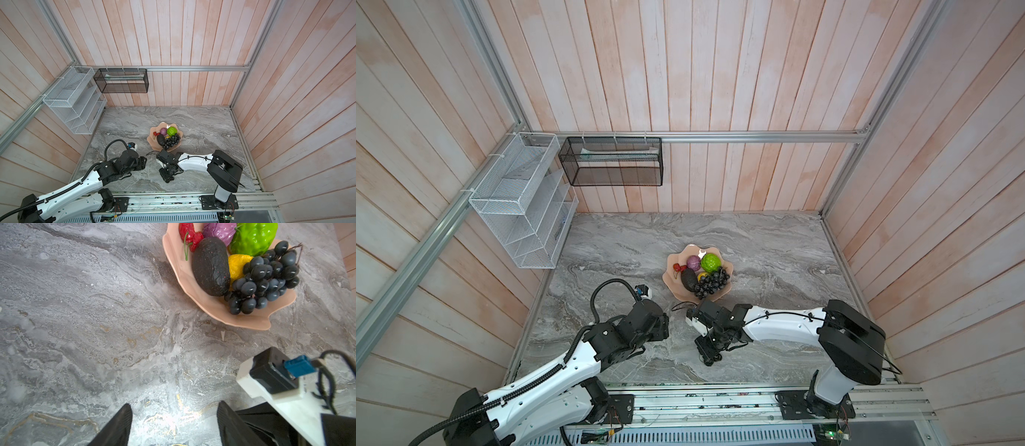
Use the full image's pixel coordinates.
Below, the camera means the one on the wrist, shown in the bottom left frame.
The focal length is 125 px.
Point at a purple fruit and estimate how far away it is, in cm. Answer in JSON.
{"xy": [219, 230], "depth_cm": 20.5}
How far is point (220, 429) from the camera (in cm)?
8.8
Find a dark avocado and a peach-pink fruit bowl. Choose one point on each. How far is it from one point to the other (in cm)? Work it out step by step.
Dark avocado: pixel (210, 266), depth ≈ 19.5 cm
Peach-pink fruit bowl: pixel (240, 319), depth ≈ 20.5 cm
Gap across the image ≈ 9.3 cm
Depth gap = 20.5 − 19.5 = 1.0 cm
Total distance = √(gap across the image² + depth gap²) = √(9.3² + 1.0²) = 9.4 cm
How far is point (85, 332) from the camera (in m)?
0.178
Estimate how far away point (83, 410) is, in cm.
16.3
